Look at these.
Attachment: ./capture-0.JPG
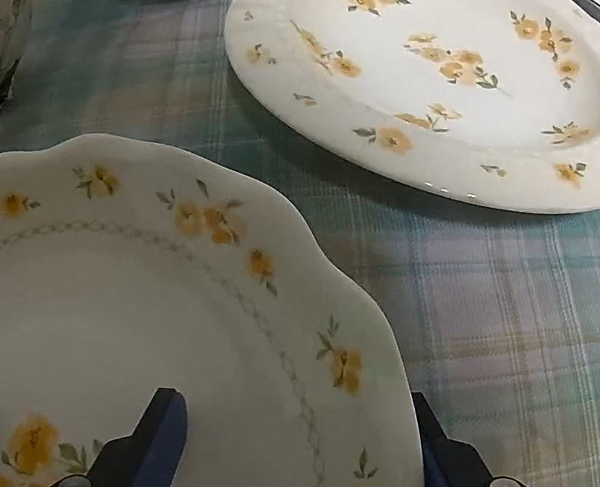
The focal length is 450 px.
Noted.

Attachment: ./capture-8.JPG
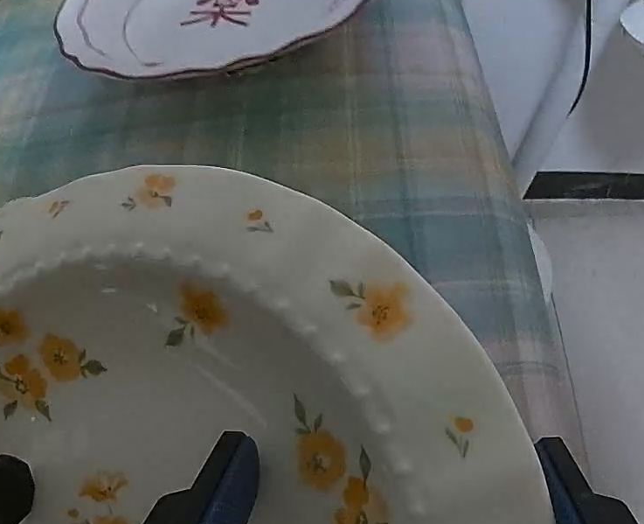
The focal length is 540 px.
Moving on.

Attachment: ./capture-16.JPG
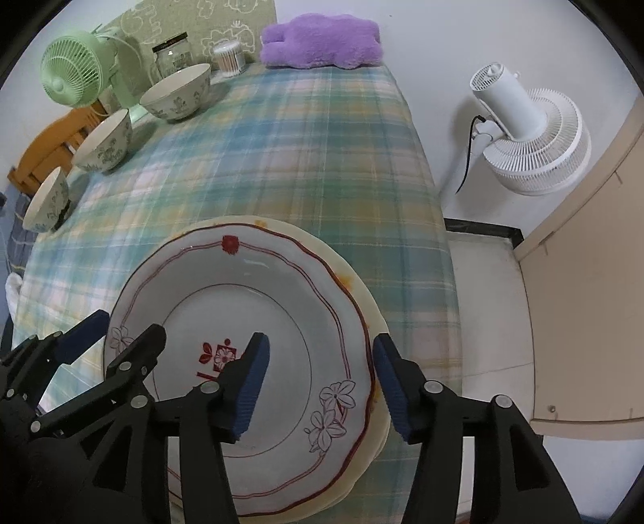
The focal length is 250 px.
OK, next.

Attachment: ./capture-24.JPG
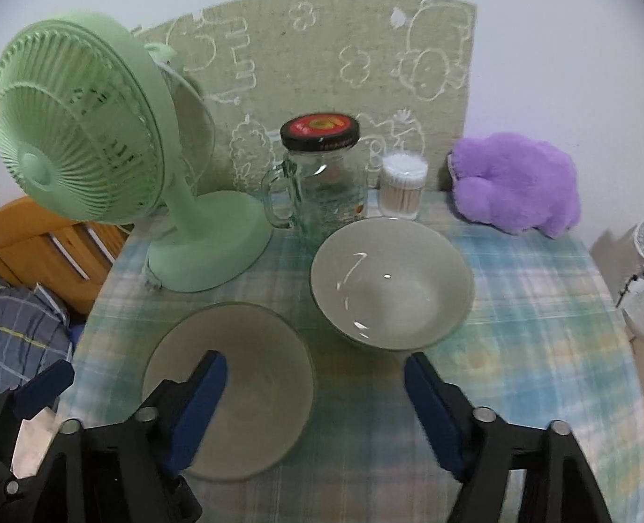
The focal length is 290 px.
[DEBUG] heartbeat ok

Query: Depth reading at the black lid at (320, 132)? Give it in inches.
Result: About 8.9in
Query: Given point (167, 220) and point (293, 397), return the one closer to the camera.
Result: Point (293, 397)
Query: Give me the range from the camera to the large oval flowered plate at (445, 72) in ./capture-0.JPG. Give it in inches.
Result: About 7.6in
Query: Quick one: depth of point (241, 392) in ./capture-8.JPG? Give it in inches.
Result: About 4.8in
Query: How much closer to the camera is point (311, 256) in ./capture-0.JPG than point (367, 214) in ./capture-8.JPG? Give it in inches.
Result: 3.7in
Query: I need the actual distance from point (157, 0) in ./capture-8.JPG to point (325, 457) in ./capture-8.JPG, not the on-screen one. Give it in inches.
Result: About 10.9in
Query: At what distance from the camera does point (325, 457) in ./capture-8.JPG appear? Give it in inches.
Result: About 4.3in
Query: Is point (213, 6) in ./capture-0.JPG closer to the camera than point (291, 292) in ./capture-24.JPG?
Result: Yes
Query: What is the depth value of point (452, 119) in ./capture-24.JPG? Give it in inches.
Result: About 12.5in
